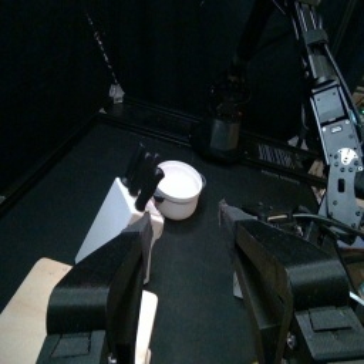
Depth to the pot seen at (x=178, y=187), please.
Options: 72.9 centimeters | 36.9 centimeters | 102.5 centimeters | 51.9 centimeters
51.9 centimeters

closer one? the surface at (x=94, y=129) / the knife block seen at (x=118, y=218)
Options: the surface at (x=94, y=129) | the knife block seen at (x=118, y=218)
the knife block seen at (x=118, y=218)

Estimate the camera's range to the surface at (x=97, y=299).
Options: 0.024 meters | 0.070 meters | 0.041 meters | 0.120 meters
0.070 meters

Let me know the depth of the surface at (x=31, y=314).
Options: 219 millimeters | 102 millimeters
219 millimeters

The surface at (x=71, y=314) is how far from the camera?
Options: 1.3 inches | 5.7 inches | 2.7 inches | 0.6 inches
2.7 inches

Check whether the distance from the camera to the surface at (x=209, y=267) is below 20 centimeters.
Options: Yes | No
No

